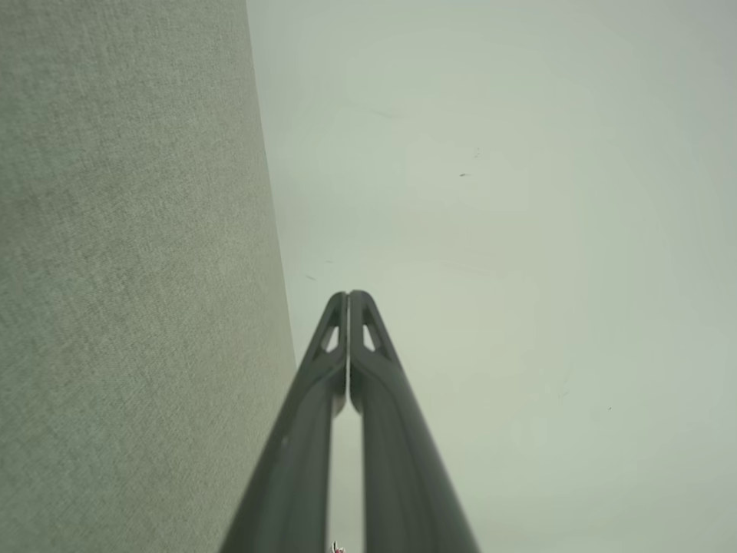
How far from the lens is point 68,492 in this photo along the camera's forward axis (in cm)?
15.1

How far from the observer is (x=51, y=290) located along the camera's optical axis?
0.147 meters

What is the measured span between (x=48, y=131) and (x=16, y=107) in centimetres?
1.4

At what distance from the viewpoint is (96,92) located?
170mm

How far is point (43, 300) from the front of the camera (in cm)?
14.3

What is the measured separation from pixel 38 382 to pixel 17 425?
0.058 feet

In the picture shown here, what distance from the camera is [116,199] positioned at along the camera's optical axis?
184 millimetres

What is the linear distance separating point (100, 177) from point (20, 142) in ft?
0.134

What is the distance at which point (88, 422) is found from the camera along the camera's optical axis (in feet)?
0.535

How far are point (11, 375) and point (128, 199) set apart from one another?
0.327ft

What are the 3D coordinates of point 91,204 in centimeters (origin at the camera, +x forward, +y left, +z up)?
(17.0, 13.2, 3.5)

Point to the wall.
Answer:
[580, 230]

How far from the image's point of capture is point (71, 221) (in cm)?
15.9

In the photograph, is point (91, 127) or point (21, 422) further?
point (91, 127)

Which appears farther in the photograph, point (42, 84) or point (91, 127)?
point (91, 127)

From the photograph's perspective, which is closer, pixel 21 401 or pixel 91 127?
pixel 21 401

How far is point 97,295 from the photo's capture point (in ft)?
0.564

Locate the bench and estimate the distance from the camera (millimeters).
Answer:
(42, 268), 144 millimeters

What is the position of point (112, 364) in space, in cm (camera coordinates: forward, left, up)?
(17.9, 13.1, -4.5)
